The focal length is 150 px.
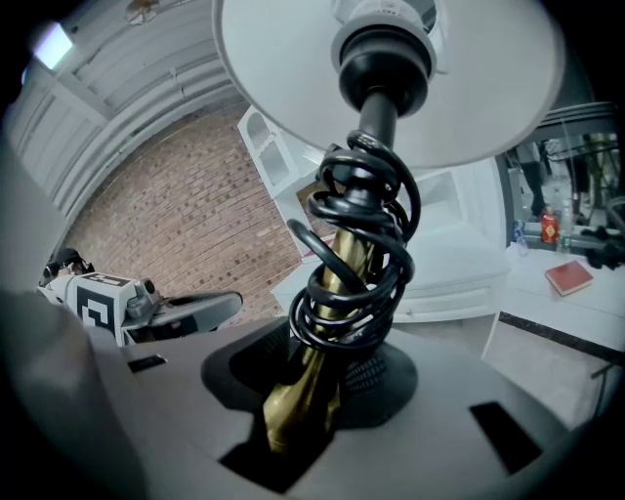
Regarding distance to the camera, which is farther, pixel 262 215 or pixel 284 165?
pixel 262 215

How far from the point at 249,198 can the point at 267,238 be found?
36.8 cm

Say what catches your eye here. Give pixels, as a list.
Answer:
- brass stem (338, 284)

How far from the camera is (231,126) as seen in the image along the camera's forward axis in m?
1.014

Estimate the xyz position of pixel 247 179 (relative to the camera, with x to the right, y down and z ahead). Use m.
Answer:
(-0.556, -0.578, 1.118)

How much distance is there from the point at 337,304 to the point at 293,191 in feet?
3.689

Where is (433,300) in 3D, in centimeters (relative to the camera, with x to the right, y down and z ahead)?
(34.1, 15.0, 34.3)

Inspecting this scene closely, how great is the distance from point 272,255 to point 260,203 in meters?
0.450

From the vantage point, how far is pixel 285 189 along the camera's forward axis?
35.78 inches

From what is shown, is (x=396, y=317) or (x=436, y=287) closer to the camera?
(x=436, y=287)

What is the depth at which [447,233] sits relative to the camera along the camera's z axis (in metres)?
0.501

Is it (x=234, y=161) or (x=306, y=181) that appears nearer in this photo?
(x=306, y=181)

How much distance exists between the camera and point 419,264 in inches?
17.93

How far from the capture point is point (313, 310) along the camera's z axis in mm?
79

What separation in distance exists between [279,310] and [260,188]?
3.578 feet

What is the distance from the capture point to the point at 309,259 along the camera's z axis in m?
0.980

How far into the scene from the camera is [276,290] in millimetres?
809

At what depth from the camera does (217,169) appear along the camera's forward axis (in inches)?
40.70
